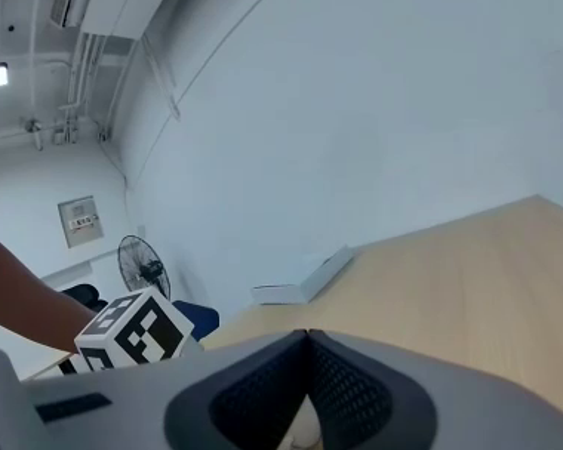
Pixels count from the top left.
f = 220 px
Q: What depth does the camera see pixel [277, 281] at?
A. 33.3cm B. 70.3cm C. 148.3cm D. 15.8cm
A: B
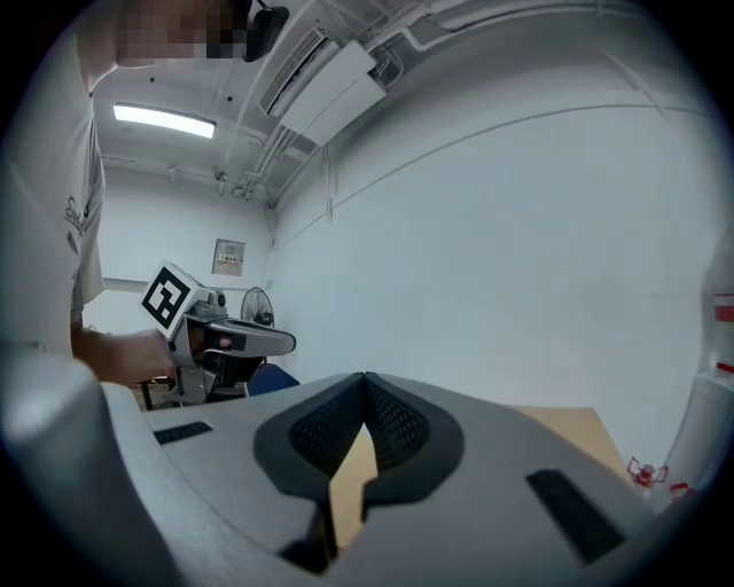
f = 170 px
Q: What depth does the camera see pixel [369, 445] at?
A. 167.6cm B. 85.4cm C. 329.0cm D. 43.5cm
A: D
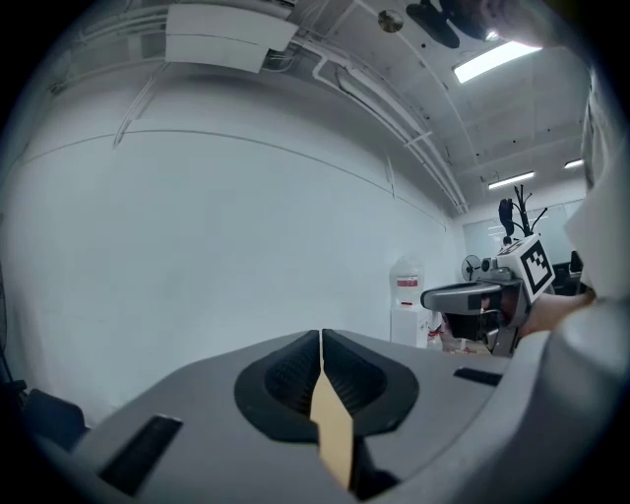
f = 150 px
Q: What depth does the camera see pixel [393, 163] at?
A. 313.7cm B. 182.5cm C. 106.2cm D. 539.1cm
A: B
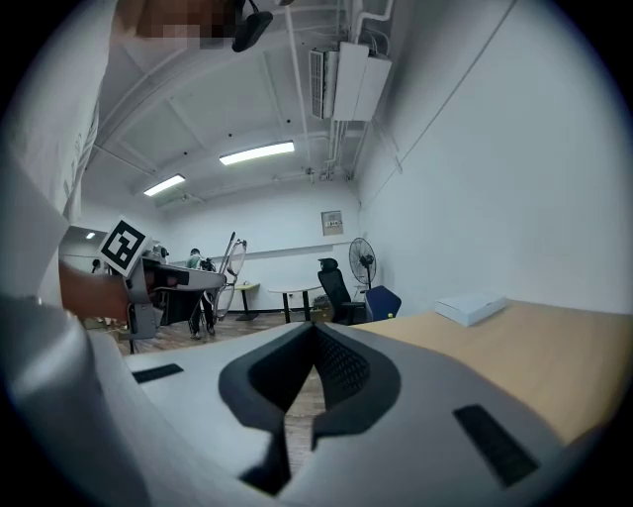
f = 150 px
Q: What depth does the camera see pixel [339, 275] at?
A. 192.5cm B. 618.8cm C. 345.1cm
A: A
